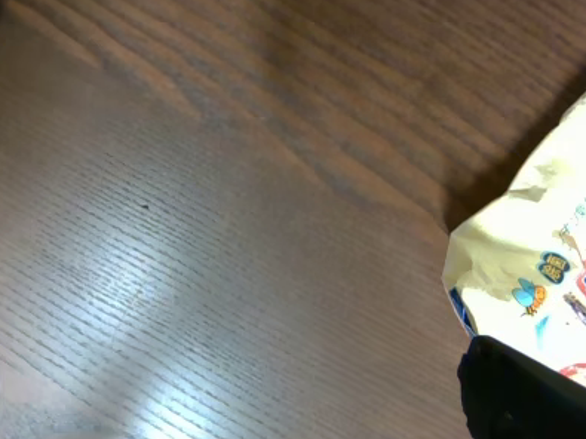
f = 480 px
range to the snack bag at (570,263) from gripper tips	8.2 in.
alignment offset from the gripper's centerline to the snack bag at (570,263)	6.4 in to the right; 2.2 in down.
